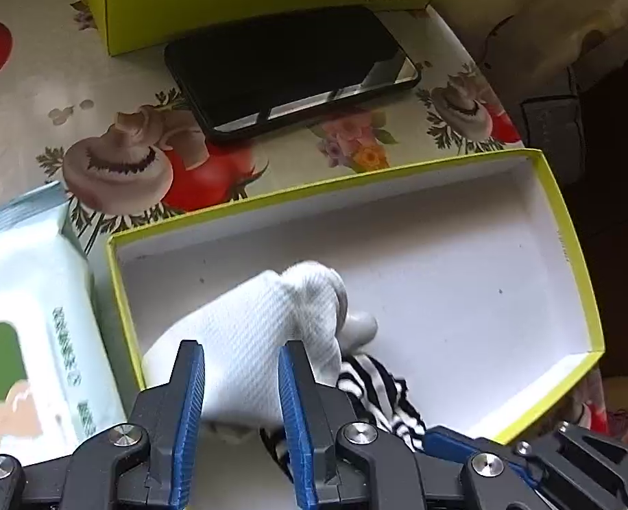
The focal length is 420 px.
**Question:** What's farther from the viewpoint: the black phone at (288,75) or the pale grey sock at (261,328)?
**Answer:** black phone

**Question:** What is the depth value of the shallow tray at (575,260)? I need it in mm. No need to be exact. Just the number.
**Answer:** 261

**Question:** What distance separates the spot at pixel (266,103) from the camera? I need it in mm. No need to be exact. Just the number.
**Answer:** 225

